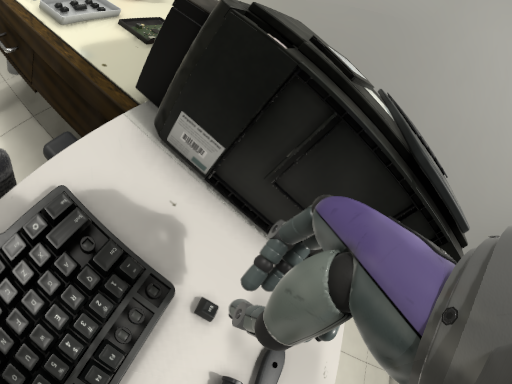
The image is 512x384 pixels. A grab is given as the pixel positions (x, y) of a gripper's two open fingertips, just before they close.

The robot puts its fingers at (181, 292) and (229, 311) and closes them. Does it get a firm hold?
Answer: Yes

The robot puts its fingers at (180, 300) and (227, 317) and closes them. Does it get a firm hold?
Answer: Yes

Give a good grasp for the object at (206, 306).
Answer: [[186, 298], [222, 320]]

